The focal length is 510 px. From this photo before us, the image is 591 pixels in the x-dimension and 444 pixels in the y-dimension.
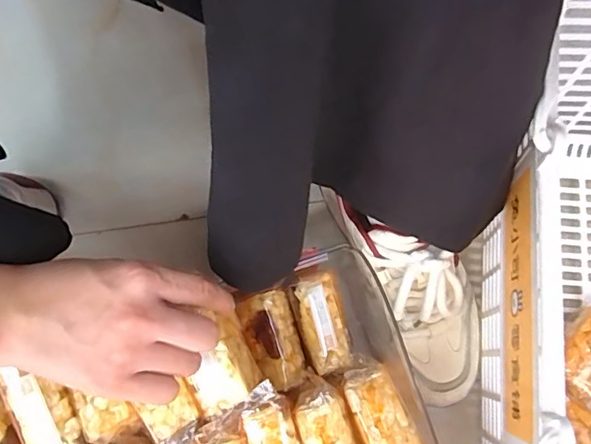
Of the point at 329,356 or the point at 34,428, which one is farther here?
the point at 329,356

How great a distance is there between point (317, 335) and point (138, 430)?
0.139m

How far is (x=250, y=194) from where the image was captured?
10.46 inches

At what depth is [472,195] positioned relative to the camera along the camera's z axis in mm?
324

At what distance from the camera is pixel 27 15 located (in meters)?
0.564

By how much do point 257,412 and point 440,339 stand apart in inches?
7.13

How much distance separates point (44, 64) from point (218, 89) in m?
0.415

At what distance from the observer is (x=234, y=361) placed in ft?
1.076

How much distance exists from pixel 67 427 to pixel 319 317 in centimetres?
17.9

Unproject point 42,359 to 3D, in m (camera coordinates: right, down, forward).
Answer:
(-0.133, 0.074, 0.278)

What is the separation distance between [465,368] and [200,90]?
0.376 metres

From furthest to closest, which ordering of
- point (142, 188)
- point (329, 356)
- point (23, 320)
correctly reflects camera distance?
1. point (142, 188)
2. point (329, 356)
3. point (23, 320)

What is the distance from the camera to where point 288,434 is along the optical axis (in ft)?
1.027

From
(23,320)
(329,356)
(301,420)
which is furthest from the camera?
(329,356)

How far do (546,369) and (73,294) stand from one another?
0.829ft

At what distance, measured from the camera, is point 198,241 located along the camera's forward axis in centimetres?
51.4

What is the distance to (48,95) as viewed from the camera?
1.814 ft

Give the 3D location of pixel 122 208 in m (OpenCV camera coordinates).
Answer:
(-0.169, -0.011, 0.520)

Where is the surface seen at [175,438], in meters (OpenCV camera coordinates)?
(-0.075, 0.137, 0.321)

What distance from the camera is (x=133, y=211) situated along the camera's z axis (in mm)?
521

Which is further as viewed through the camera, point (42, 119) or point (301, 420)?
point (42, 119)

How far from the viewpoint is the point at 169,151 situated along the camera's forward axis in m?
0.540

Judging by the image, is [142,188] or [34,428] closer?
[34,428]
